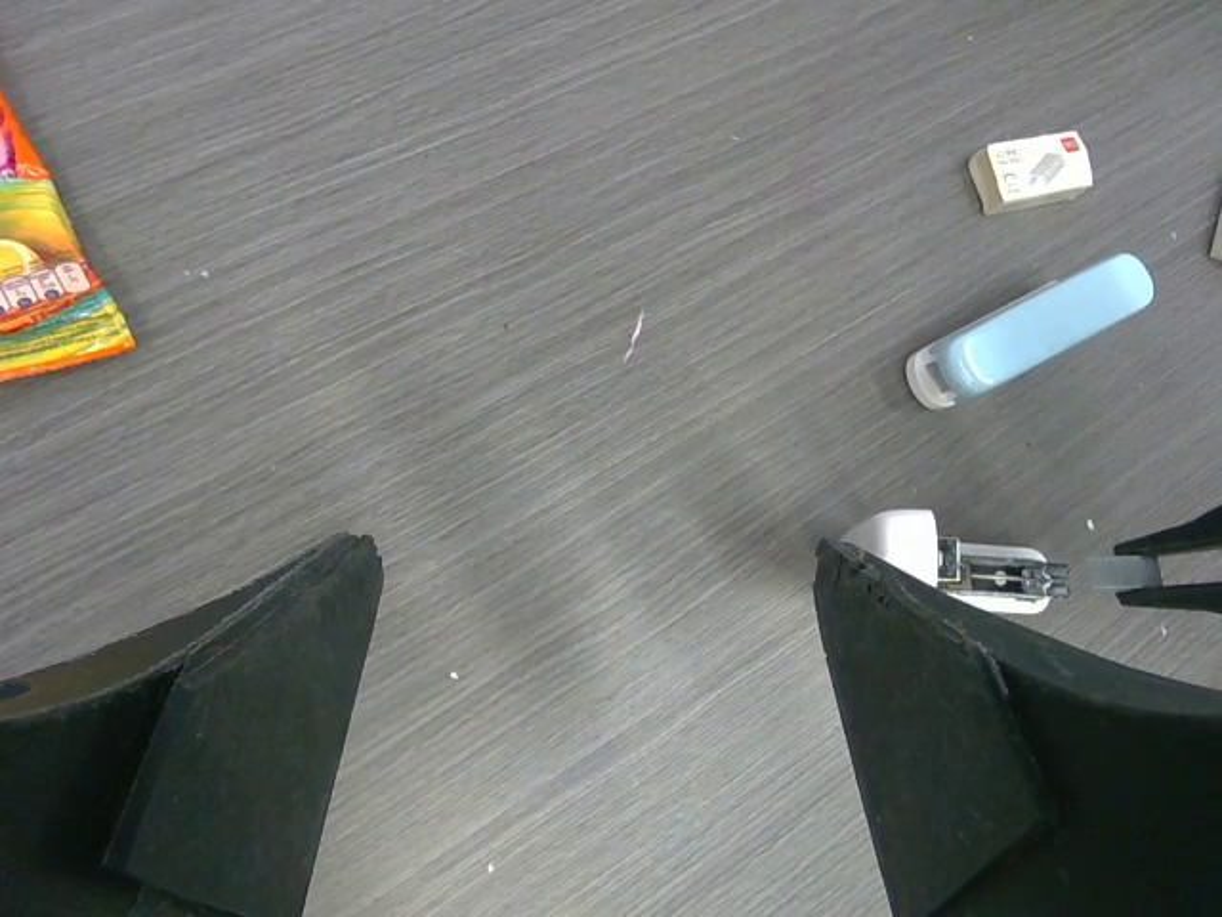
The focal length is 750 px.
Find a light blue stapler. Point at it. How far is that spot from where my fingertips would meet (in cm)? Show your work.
Where the fingertips would meet: at (595, 554), depth ≈ 14.9 cm
Light blue stapler: at (1058, 316), depth ≈ 32.0 cm
Ahead = object depth - fingertip depth = 32.0 - 14.9 = 17.1 cm
Right of the fingertips ≈ 19.6 cm
Down from the fingertips ≈ -8.1 cm
Distance = sqrt(ahead^2 + right^2 + down^2) = sqrt(17.1^2 + 19.6^2 + (-8.1)^2) = 27.2 cm
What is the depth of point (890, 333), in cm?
35.4
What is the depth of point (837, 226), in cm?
35.8
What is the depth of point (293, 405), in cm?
29.3
